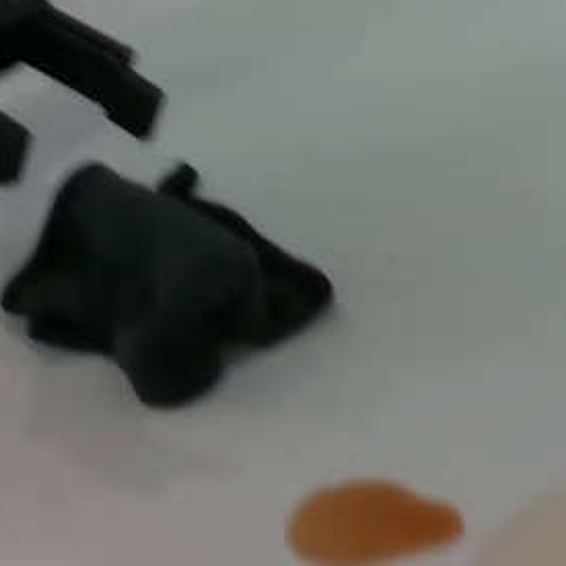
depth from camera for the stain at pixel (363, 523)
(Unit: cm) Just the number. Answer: 35.5
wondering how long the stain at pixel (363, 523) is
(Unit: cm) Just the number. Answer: 4.8
